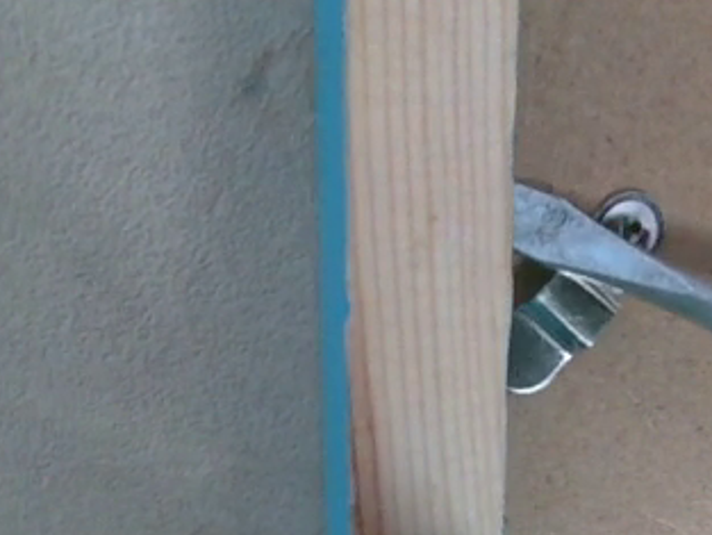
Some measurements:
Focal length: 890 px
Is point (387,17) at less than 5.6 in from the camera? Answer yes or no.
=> yes
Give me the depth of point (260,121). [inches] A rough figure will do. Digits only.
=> 4
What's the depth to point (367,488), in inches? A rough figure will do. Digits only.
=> 3
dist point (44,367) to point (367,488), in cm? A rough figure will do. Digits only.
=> 4
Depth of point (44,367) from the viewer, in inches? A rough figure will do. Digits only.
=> 4
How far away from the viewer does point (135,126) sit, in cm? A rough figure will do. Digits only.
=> 9
